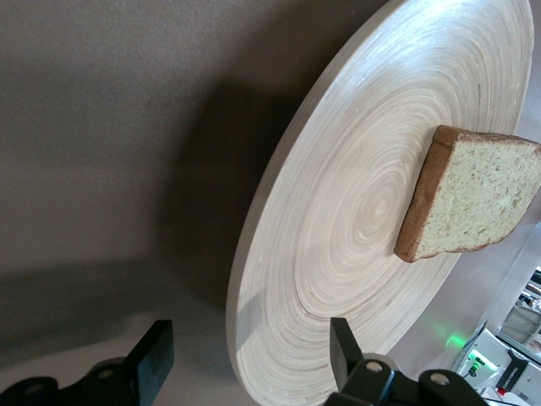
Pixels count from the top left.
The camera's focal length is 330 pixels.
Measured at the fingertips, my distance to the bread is 22.4 centimeters.
